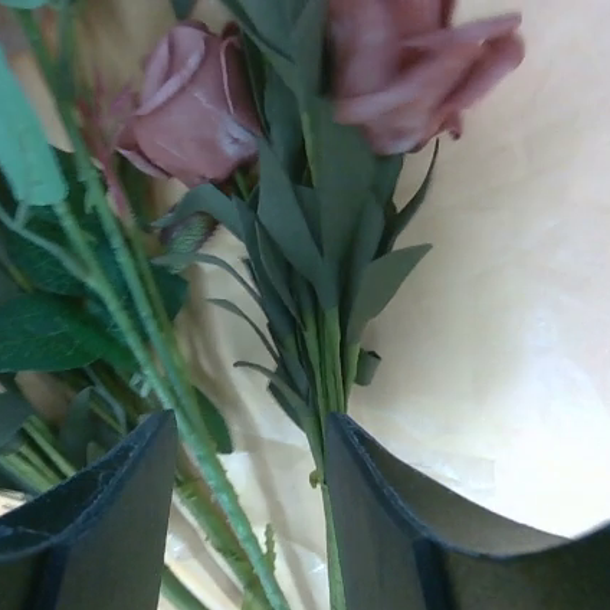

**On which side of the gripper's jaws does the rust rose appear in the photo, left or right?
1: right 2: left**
1: right

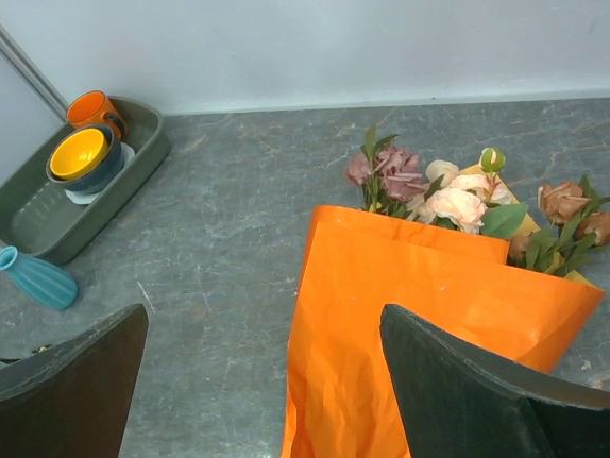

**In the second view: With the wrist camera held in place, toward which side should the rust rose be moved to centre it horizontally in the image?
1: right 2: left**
2: left

